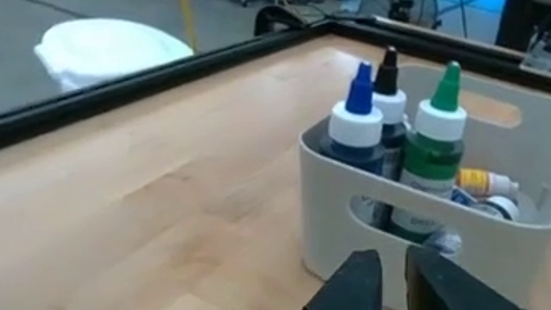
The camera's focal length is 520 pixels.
Prompt: What's the 3D distance the spot at 190,180 to the spot at 82,59? Roughly is fine.
Response: 1020 millimetres.

Prompt: Check if the spot at 190,180 is closer to camera than the spot at 309,21.
Response: Yes.

Prompt: Find the depth of the spot at 368,5. Roughly is fine.
Response: 3518 millimetres.

Prompt: How far does the spot at 74,234 lie from the point of view of this shot? Roughly is fine.
Response: 321 millimetres.

Prompt: how far between the spot at 540,263 and the spot at 368,5
Roughly is fine.
Response: 3501 millimetres.

Prompt: The spot at 276,194 and the spot at 540,263: which is further from the camera?
Response: The spot at 276,194.

Prompt: What distance separates the spot at 82,59 from the camera? Roughly is fine.
Response: 1292 millimetres.

